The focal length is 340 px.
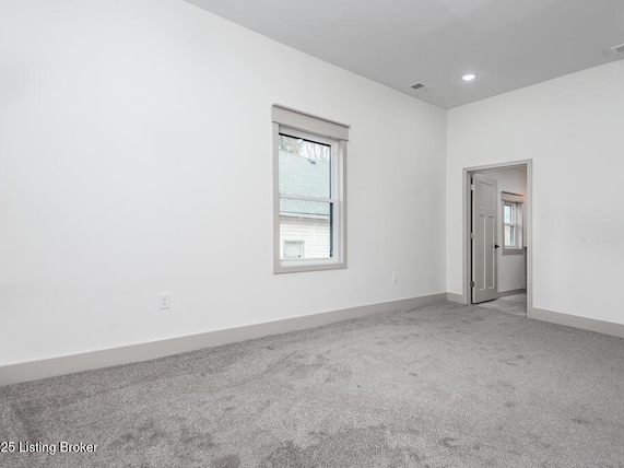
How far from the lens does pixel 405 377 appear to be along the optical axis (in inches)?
93.1

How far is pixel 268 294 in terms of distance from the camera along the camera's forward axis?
10.9 ft

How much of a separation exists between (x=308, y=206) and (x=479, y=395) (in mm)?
2404

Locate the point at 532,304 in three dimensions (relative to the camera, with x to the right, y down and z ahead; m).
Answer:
(2.75, 0.88, 4.12)

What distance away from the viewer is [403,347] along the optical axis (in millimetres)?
3010

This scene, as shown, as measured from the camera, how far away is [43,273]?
7.63ft

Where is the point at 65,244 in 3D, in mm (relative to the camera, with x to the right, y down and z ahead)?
(-1696, 71, 2384)

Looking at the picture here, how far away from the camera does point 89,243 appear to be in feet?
8.07

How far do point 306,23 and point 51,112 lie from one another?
84.0 inches

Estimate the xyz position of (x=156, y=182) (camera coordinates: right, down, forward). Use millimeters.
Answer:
(-1230, -413, 2732)

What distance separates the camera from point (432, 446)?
1582 millimetres

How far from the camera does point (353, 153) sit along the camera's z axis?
4006 mm

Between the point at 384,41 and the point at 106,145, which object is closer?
the point at 106,145

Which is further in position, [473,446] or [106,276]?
[106,276]

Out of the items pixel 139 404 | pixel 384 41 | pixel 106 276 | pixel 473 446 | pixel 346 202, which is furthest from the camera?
pixel 346 202

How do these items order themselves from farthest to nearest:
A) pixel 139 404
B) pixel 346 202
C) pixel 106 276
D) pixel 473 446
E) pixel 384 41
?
1. pixel 346 202
2. pixel 384 41
3. pixel 106 276
4. pixel 139 404
5. pixel 473 446

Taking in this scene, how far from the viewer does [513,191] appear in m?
5.94

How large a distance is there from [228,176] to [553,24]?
3.17m

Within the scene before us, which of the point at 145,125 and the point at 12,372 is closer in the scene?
the point at 12,372

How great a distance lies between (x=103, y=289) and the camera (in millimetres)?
2511

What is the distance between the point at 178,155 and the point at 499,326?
3.76 m

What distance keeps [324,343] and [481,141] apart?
3625mm

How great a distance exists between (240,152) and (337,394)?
2.19m
